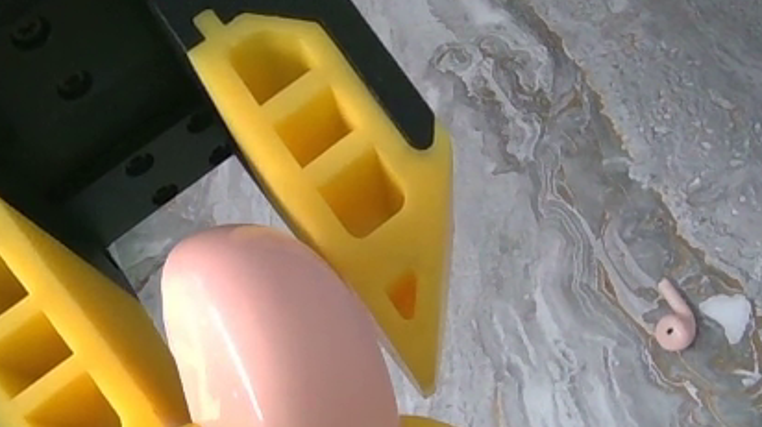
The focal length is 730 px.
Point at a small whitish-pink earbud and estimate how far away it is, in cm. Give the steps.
Location: (677, 326)
Endpoints: (674, 285), (674, 350)
Apparent size = 350 − 285 = 65 px
Actual size ≈ 2.9 cm
Distance from the camera = focal length × actual size / apparent size = 730 × 2.9 / 65 = 32.6 cm
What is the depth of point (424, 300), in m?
0.110
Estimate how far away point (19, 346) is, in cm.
11.1
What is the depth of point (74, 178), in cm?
15.4
